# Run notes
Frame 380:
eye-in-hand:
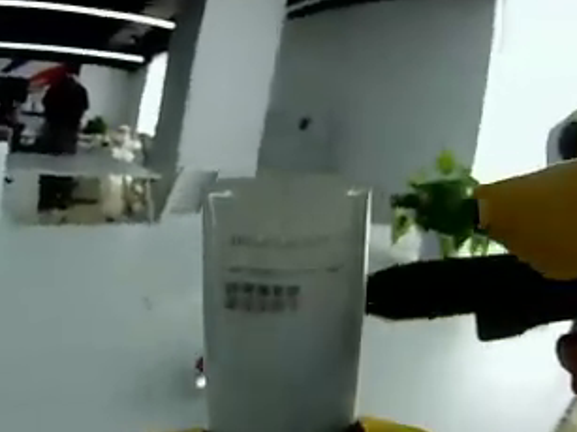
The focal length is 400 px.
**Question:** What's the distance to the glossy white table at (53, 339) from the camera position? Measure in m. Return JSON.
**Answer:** {"value_m": 0.48}

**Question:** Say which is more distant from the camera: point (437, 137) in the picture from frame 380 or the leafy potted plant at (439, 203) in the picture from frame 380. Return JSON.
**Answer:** {"value": "point (437, 137) in the picture from frame 380"}

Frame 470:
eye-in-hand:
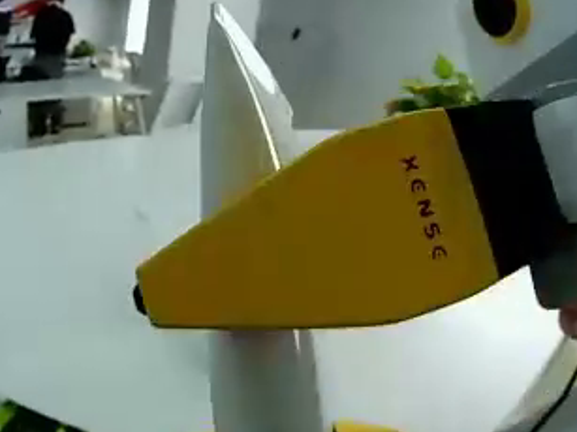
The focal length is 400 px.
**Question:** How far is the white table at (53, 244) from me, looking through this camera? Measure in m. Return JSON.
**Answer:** {"value_m": 0.51}

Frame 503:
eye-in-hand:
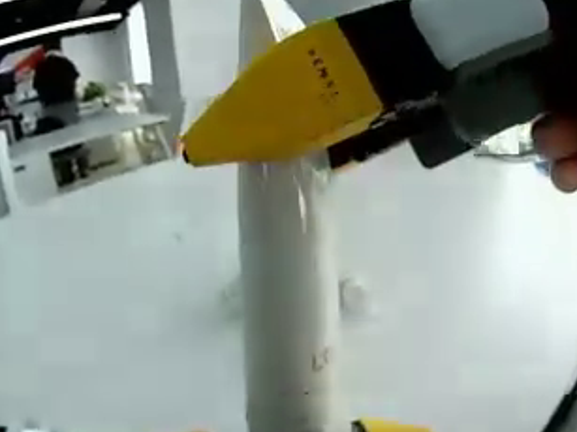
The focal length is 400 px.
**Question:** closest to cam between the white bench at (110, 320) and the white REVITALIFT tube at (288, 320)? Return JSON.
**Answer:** {"value": "white REVITALIFT tube"}

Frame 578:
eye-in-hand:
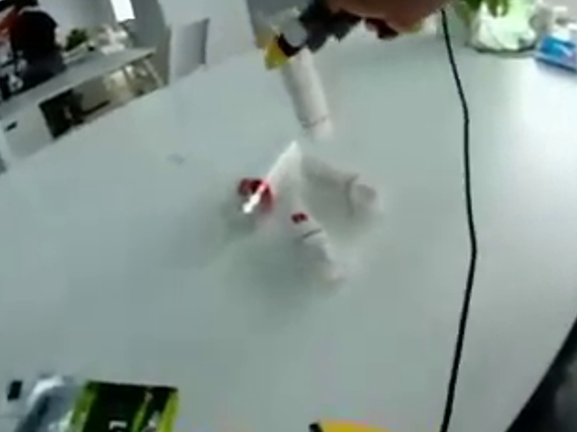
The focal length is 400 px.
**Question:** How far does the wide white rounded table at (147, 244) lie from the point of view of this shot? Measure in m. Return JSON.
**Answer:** {"value_m": 0.45}

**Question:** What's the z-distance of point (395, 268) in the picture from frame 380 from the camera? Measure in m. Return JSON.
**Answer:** {"value_m": 0.17}

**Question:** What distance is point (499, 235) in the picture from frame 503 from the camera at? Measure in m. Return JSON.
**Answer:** {"value_m": 0.56}

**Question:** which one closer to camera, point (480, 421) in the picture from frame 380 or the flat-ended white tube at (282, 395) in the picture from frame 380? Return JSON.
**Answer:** {"value": "flat-ended white tube at (282, 395) in the picture from frame 380"}

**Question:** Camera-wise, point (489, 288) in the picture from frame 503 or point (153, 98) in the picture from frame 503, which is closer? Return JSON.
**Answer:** {"value": "point (489, 288) in the picture from frame 503"}

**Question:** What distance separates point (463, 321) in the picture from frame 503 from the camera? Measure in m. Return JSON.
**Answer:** {"value_m": 0.39}

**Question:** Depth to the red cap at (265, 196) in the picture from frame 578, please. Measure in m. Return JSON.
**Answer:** {"value_m": 0.44}

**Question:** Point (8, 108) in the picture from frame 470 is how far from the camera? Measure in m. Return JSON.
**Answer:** {"value_m": 1.80}

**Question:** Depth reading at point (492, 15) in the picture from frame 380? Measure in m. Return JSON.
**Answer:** {"value_m": 2.35}

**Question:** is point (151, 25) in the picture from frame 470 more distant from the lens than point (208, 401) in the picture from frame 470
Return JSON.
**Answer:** {"value": true}

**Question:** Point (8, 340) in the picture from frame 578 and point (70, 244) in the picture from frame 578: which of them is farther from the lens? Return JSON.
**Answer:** {"value": "point (70, 244) in the picture from frame 578"}

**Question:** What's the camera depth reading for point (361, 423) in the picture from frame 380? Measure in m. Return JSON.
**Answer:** {"value_m": 0.10}

